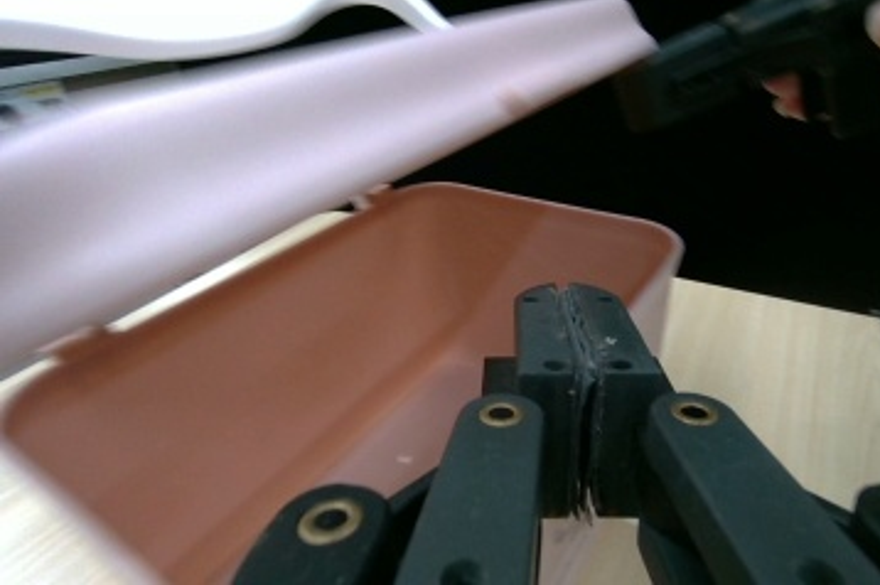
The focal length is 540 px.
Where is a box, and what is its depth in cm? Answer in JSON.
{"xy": [291, 384], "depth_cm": 25.9}
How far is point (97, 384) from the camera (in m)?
0.183
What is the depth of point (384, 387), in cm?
32.3
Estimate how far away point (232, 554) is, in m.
0.247
